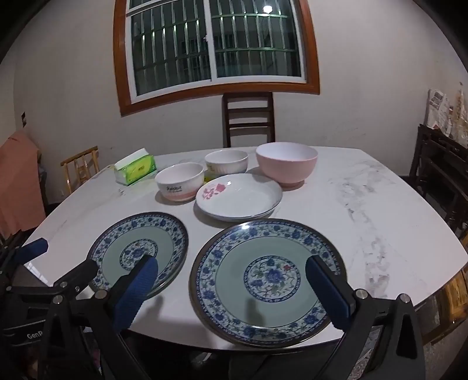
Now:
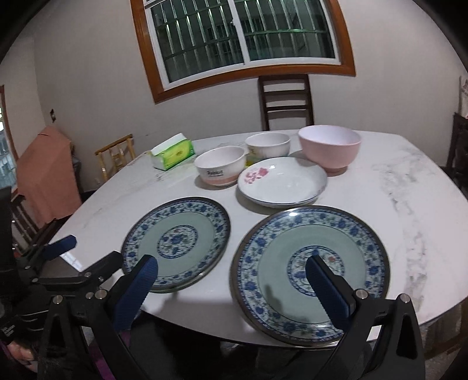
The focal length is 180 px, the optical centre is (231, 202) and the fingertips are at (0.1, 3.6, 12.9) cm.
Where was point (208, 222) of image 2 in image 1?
[167, 236]
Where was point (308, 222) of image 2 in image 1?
[263, 234]
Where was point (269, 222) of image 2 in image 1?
[225, 235]
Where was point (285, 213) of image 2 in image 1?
[240, 226]
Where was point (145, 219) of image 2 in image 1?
[108, 232]
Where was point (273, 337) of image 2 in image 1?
[234, 341]
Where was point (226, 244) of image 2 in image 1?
[184, 257]
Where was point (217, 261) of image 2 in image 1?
[177, 273]
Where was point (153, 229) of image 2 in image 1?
[115, 243]
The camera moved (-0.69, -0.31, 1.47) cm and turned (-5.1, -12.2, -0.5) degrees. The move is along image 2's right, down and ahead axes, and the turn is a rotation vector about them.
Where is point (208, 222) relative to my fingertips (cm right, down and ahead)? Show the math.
Match in image 1: (167, 236)
Lens distortion: small
Without the rotation = (167, 236) rotated by (5.1, 12.2, 0.5) degrees = (208, 218)
Parallax in y = 218 - 222 = -4 px, too small to triangulate
Estimated depth ≈ 29.7 cm
Right of the camera = (x - centre x) · depth / focal length = (208 - 231) · 29.7 / 180 = -3.8 cm
Down from the camera = (y - centre y) · depth / focal length = (222 - 202) · 29.7 / 180 = 3.3 cm
Offset = (right, down, depth) - fingertips = (-3.8, 3.3, 29.7) - (0.1, 3.6, 12.9) = (-3.9, -0.3, 16.8) cm
If I closed now, would that point be between the fingertips? no
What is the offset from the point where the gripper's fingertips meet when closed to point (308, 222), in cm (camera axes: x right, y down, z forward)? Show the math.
Match in image 1: (263, 234)
Lens distortion: small
Without the rotation = (263, 234) rotated by (5.1, 12.2, 0.5) degrees = (304, 220)
Parallax in x = 304 - 308 = -4 px, too small to triangulate
Estimated depth ≈ 24.4 cm
Right of the camera ≈ 11.3 cm
Down from the camera ≈ 3.0 cm
Offset = (right, down, depth) - fingertips = (11.3, 3.0, 24.4) - (0.1, 3.6, 12.9) = (11.2, -0.6, 11.5) cm
If I closed now, would that point be between the fingertips? no
